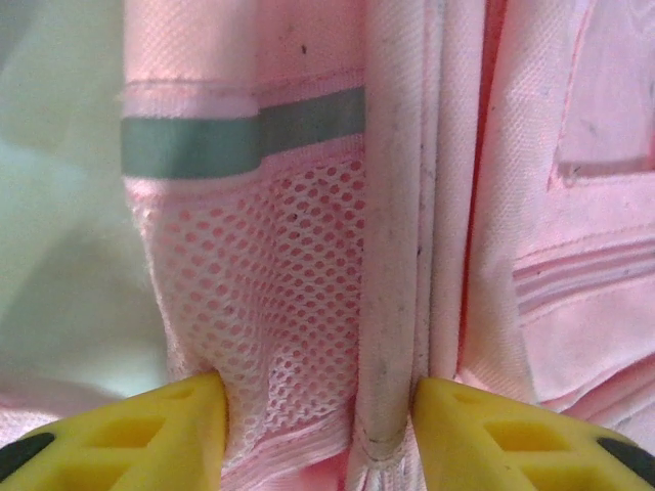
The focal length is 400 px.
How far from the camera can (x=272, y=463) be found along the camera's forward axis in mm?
97

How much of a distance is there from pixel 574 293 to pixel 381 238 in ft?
0.258

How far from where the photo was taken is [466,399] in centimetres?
7.8

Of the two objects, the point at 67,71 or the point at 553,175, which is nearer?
the point at 67,71

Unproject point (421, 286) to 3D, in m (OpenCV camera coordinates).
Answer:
(0.021, 0.008, 0.085)

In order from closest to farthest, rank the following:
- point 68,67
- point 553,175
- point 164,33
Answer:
point 164,33 < point 68,67 < point 553,175

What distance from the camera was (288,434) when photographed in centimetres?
9.7

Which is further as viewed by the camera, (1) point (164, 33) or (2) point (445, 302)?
(2) point (445, 302)

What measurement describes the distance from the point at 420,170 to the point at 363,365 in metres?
0.043

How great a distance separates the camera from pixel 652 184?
0.124 metres

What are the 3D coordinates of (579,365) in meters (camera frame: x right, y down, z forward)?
(0.080, 0.036, 0.124)

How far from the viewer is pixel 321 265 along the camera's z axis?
89mm

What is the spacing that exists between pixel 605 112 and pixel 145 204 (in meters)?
0.121

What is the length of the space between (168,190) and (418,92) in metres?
0.048

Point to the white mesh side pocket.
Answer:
(276,286)

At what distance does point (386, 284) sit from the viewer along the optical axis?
3.20 inches

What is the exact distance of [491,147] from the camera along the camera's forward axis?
0.285 feet

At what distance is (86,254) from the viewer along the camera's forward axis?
94 mm
